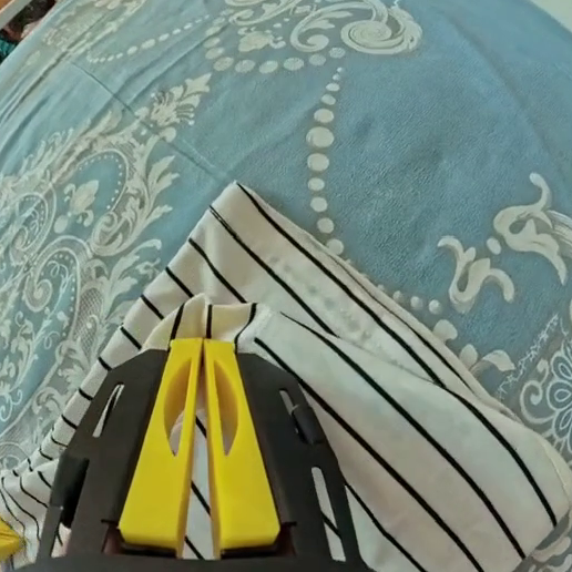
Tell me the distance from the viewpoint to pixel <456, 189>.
0.224 meters
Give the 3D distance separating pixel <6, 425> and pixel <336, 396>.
0.325 meters
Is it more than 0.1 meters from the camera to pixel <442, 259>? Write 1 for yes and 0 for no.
1
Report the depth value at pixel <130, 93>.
0.307 meters
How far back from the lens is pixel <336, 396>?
0.162 meters
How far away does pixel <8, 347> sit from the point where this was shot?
0.233 meters
